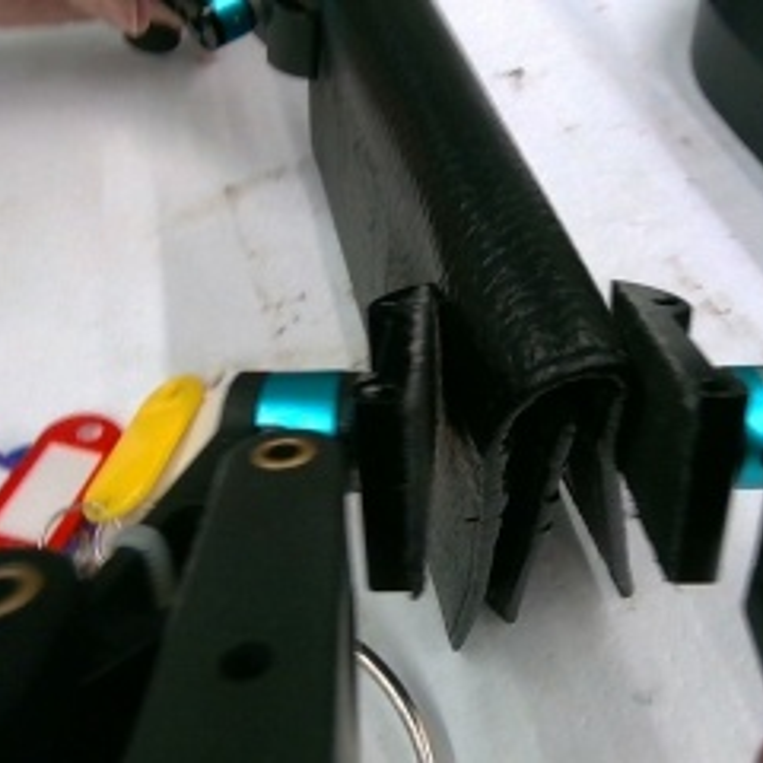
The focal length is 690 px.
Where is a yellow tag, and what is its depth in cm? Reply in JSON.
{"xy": [138, 462], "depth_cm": 17.6}
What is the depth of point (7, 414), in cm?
20.0
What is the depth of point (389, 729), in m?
0.144
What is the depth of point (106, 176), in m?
0.260
